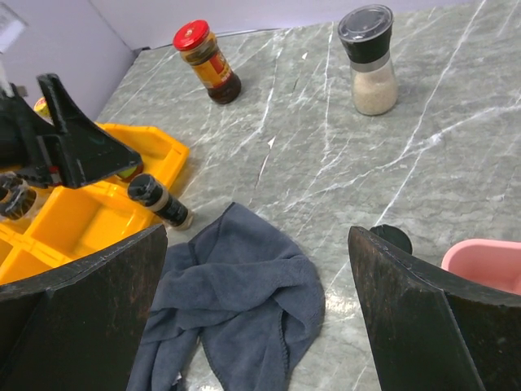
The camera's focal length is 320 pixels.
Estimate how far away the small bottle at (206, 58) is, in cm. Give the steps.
Real size ≈ 14.4 cm
Edge pixels: (184, 26), (235, 98)
Size in the image = √((235 − 184)² + (98 − 26)²) = 88 px
Depth = focal length × real size / size in the image = 320 × 14.4 / 88 = 52.4 cm
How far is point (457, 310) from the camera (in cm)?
6.3
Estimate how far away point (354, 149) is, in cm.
44.6
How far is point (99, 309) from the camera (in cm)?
9.3
